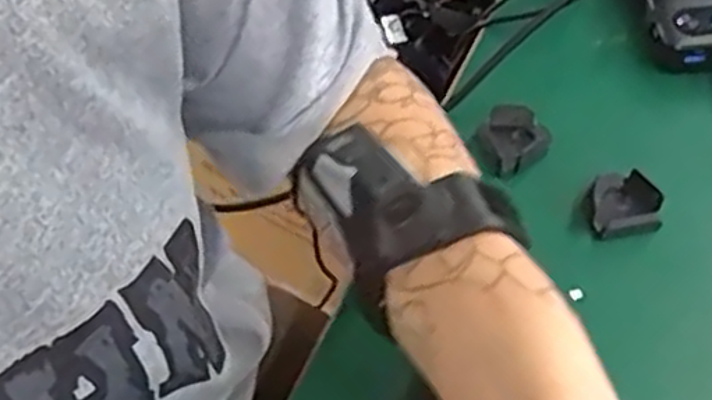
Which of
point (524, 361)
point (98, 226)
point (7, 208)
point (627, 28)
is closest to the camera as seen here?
point (7, 208)

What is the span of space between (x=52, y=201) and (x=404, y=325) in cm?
14.9

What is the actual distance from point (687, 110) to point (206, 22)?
0.32m

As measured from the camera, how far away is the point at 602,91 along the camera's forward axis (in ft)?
1.73

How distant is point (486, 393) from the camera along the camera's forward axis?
0.29m

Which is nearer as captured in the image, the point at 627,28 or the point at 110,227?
the point at 110,227

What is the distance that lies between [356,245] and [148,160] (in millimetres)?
92

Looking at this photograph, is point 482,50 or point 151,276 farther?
point 482,50

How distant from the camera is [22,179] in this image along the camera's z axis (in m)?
0.23

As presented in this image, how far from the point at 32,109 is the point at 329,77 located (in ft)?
0.55

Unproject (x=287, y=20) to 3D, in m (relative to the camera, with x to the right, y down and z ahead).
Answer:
(-0.027, -0.071, 0.344)

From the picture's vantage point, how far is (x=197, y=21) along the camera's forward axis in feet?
1.02

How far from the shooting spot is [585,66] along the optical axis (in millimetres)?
536

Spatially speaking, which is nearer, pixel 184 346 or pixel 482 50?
pixel 184 346

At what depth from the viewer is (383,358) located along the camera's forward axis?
41.5cm

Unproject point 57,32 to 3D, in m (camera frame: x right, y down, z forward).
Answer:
(-0.080, -0.045, 0.234)

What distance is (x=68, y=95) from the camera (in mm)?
241

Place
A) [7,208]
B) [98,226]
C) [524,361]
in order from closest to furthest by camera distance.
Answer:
[7,208]
[98,226]
[524,361]

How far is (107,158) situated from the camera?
25.9 cm

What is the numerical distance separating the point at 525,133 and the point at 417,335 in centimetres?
20.6

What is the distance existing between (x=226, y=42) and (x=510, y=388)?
0.532 feet

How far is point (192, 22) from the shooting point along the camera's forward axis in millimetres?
312

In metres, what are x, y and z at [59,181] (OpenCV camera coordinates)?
(-0.083, -0.005, 0.243)
